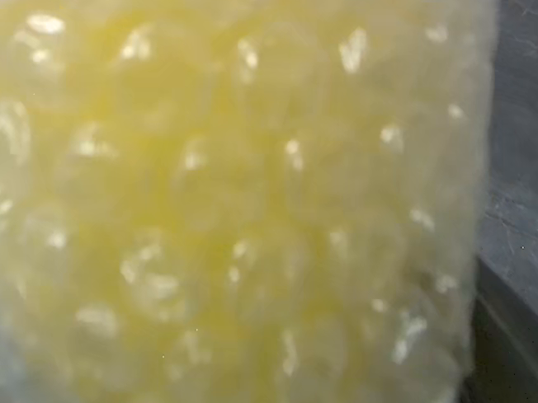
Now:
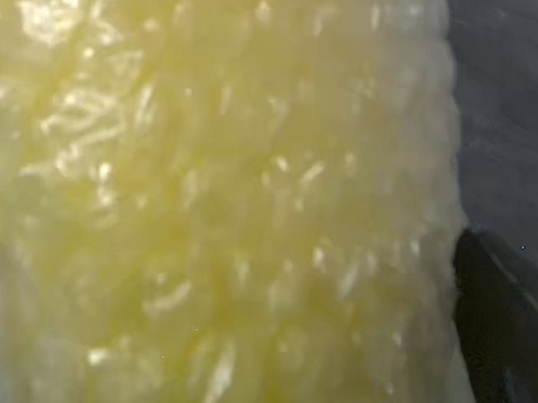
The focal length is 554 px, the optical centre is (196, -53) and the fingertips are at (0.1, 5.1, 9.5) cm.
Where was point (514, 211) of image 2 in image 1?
[509, 269]
